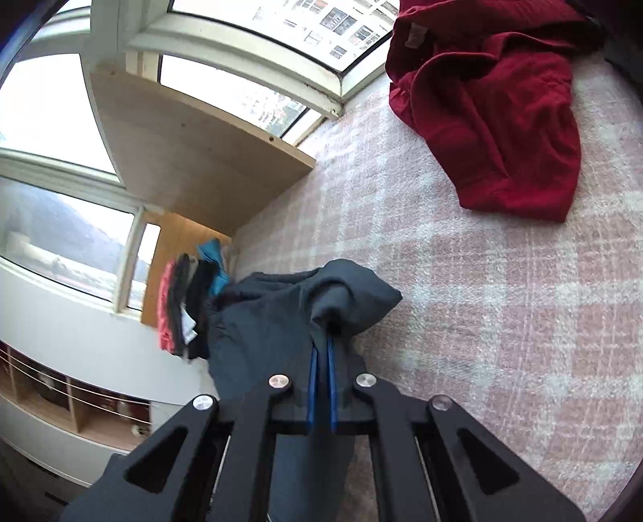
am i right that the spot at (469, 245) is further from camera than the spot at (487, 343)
yes

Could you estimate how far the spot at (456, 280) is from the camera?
5.3 in or so.

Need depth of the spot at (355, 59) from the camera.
Approximately 9.0 in.

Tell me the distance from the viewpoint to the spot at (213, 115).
10.2 in from the camera.

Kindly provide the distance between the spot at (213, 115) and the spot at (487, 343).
Somewhere around 14.6 in.

